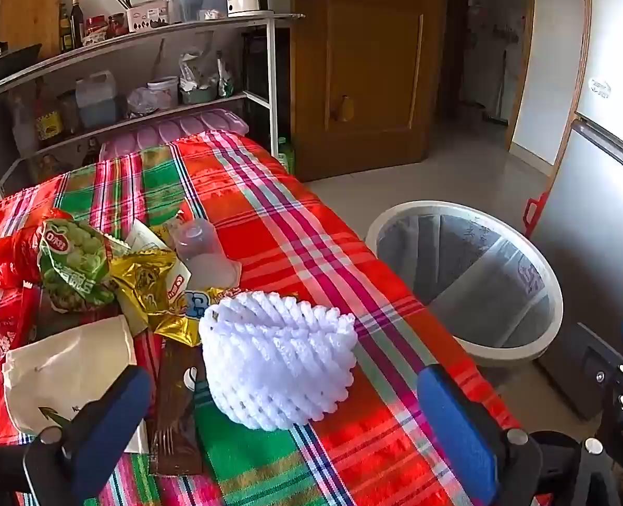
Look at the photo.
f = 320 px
| camera depth of the surface at column 235, row 278 | 21 cm |
| depth of the surface at column 409, row 49 | 119 cm |
| the surface at column 110, row 143 distance to camera | 97 cm |
| true distance the surface at column 409, row 49 to the surface at column 311, row 142 | 66 cm |
| the surface at column 503, row 195 distance from lens | 150 cm |
